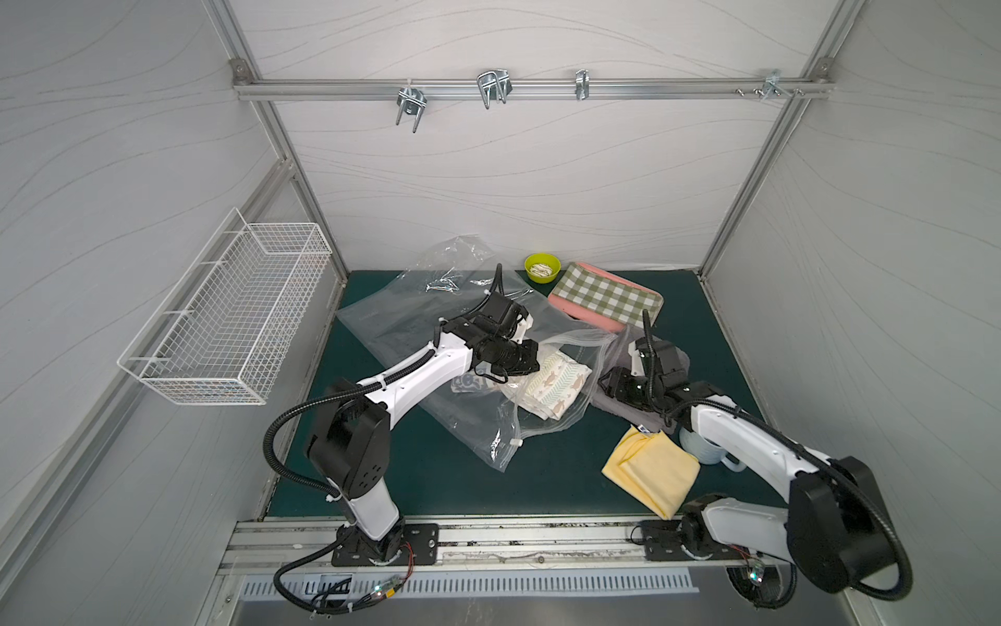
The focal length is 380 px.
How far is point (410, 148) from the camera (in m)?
0.95
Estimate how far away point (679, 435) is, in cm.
89.4
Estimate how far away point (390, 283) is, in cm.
117.8
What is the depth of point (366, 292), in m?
1.18
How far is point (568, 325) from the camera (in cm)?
105.2
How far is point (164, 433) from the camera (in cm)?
61.3
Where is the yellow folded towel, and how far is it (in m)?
(655, 468), 0.840 m
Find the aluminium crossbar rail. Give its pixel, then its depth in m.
(246, 89), 0.784 m
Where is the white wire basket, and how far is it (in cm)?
(225, 334), 69.7 cm
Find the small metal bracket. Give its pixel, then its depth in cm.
(582, 87), 79.5 cm
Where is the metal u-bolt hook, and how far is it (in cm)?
(492, 85), 78.8 cm
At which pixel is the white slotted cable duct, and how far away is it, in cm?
(413, 582), 71.7 cm
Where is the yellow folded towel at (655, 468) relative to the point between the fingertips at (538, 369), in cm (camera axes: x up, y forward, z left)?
-21.7, -0.9, -25.7
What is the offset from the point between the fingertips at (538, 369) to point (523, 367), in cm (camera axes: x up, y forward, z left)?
2.0, -9.7, 3.8
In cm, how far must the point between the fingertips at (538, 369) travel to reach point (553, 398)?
11.0
